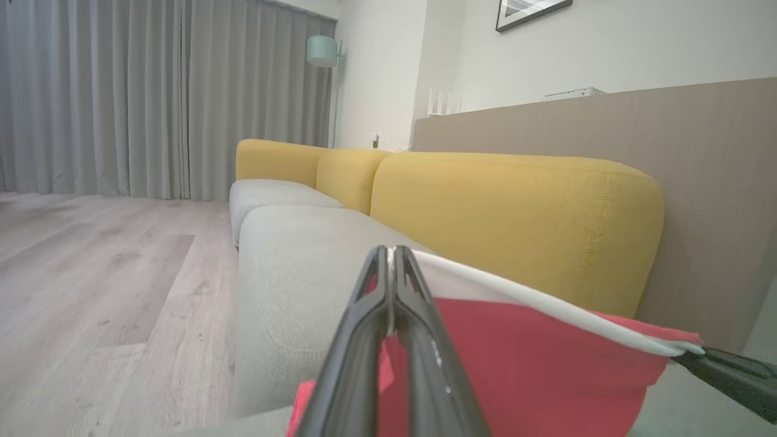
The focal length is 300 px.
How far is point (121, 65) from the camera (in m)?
2.56
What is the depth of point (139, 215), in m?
2.22
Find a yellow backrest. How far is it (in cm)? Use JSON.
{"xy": [549, 220], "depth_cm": 67.2}
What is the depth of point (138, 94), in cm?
265.9
